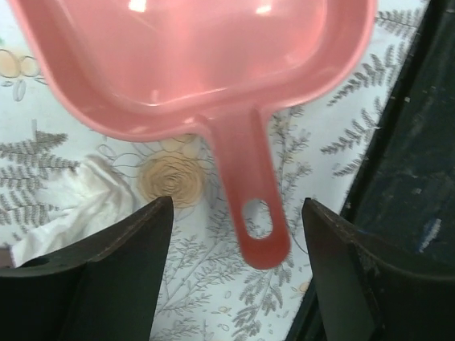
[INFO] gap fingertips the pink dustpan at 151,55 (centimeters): 8.4
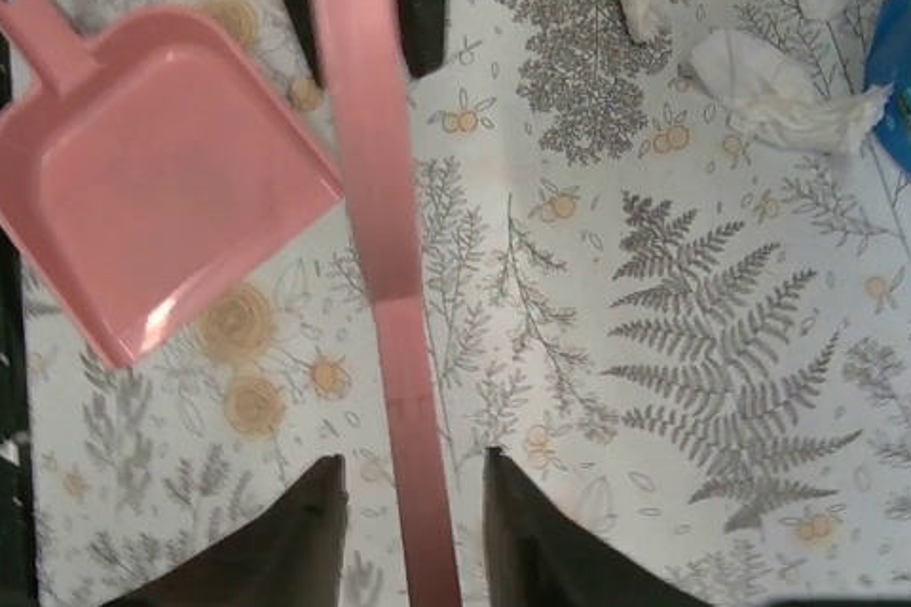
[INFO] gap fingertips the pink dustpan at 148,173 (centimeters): 28.1
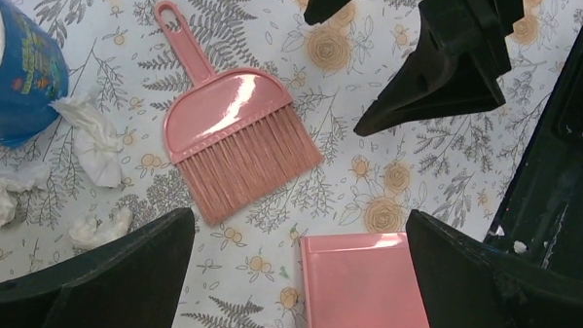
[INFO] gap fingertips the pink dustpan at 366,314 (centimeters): 24.9
